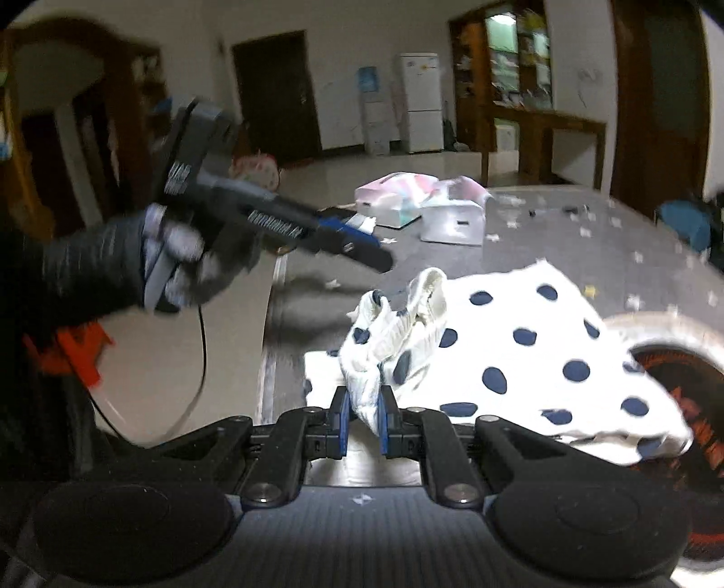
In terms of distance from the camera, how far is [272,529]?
1.79 inches

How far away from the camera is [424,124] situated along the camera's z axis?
4.033 m

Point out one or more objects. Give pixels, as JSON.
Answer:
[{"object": "dotted garment", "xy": [521, 343]}]

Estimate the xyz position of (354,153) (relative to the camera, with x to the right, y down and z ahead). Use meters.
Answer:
(-0.104, -2.414, 4.650)

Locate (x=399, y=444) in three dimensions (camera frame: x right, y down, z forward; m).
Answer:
(0.011, 0.037, 0.091)

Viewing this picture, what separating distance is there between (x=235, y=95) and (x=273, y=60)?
2.453ft

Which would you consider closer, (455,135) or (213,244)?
(213,244)

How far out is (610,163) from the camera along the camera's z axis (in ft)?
6.184

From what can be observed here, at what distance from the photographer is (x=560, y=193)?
59.9 cm

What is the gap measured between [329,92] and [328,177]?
1.573 m

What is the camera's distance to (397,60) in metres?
3.520

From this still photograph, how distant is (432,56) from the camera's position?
3421mm

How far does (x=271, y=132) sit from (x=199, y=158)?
4.921 meters

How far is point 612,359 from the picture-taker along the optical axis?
217 mm

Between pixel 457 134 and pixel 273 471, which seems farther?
pixel 457 134

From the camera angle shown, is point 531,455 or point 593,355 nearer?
point 531,455

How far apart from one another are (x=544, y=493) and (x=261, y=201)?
0.211 meters

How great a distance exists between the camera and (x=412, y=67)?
3531 mm
